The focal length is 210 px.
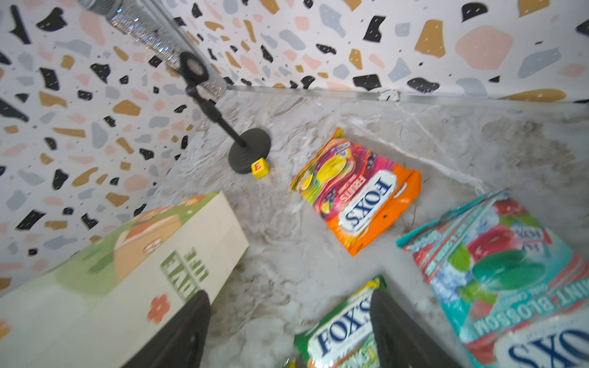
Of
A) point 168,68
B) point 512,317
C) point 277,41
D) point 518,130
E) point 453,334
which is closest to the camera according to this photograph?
point 512,317

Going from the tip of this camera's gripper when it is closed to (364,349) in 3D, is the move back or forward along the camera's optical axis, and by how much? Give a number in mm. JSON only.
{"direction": "forward", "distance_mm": 118}

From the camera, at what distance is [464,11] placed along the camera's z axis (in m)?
0.254

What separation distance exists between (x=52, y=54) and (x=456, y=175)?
82.2 cm

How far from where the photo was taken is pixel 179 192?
22.15 inches

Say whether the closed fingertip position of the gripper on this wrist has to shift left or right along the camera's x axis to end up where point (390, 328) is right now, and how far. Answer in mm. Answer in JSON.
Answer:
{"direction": "right", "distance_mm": 38}

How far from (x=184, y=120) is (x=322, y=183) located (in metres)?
0.592

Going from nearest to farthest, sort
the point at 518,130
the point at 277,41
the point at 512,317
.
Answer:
the point at 512,317
the point at 518,130
the point at 277,41

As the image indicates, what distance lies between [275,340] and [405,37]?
45.7 cm

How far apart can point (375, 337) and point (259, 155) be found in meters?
0.397

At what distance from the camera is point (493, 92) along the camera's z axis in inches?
12.09

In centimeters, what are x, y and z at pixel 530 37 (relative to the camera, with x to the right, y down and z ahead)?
(28.2, -15.9, 24.1)

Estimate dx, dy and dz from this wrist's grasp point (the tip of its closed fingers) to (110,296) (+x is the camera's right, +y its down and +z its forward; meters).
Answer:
(-0.162, 0.047, 0.093)

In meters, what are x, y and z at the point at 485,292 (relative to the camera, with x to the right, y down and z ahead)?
(0.183, 0.096, 0.192)

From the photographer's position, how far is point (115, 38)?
52.6cm

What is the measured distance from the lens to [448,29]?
277 mm

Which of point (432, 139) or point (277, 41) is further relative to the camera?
point (277, 41)

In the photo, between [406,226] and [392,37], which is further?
[392,37]

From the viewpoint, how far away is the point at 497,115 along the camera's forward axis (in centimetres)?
28.3

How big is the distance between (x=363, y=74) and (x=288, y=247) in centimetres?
34.0

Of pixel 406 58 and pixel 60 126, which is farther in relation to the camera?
pixel 60 126

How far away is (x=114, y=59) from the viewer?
536 mm

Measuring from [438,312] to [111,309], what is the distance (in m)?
0.326

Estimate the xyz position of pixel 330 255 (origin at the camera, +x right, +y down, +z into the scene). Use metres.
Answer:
(0.060, 0.101, 0.305)

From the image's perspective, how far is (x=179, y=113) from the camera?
0.682m

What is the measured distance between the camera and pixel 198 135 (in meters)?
0.648

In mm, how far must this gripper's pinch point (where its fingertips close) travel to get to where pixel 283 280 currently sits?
244
